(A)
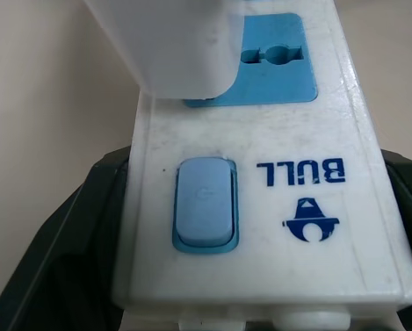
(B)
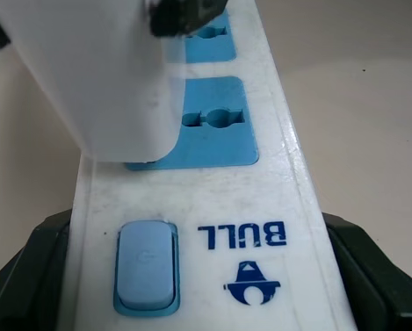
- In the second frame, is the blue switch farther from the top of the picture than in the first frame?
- yes
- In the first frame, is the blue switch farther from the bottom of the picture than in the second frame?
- yes
